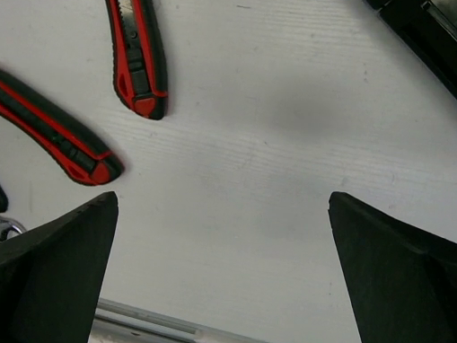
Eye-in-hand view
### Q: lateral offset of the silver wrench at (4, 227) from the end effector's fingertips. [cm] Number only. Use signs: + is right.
-20.6

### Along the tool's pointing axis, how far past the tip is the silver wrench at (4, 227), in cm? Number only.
8.4

